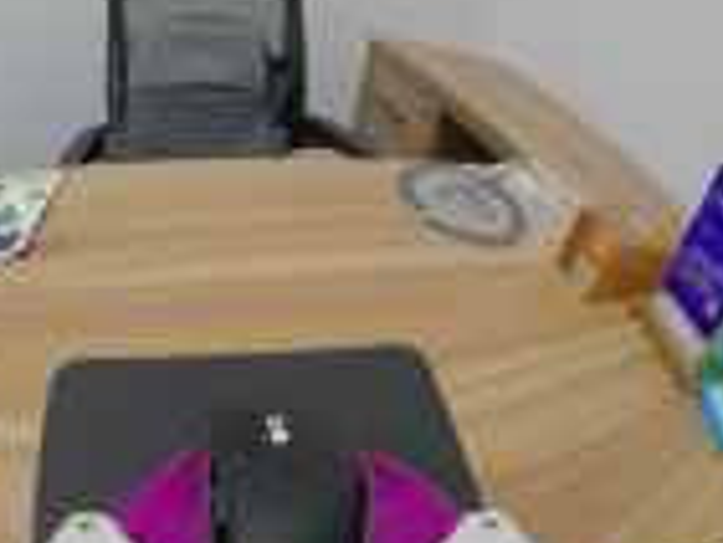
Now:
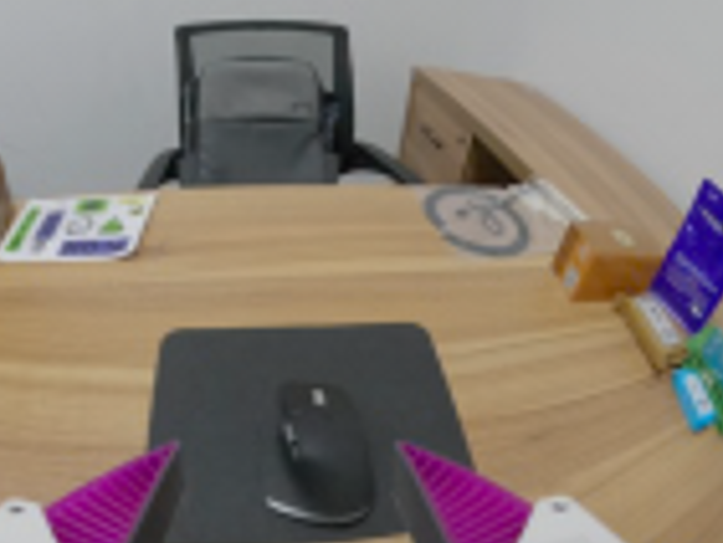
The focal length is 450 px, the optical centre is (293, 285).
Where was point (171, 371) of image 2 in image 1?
[61, 426]
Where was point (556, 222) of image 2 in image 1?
[552, 207]
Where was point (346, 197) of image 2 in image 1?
[299, 172]
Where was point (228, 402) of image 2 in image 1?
[140, 476]
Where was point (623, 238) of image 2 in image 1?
[641, 227]
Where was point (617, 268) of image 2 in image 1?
[633, 263]
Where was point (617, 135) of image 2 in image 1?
[595, 115]
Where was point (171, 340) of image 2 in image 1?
[65, 376]
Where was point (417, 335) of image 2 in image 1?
[411, 362]
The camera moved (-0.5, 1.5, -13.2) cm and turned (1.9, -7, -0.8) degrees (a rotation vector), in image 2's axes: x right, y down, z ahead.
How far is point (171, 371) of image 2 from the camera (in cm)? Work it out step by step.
Same point in image 1: (61, 426)
Lens distortion: too large to triangulate
Estimated depth ≈ 37.6 cm
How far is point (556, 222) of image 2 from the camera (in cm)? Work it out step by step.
Same point in image 1: (552, 207)
Lens distortion: too large to triangulate
Estimated depth ≈ 61.4 cm
